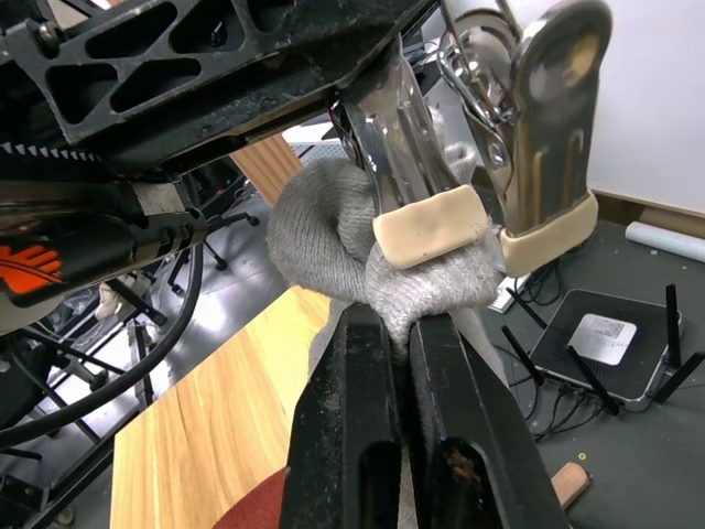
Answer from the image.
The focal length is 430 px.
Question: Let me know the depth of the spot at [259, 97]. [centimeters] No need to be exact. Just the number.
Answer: 8

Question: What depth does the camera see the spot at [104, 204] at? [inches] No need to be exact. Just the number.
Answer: 3

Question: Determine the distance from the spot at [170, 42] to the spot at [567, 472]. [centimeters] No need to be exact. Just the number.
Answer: 95

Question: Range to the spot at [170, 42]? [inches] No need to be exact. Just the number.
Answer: 3

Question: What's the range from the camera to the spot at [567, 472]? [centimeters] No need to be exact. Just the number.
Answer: 80

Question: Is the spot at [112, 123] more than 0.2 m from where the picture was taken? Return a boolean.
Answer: False

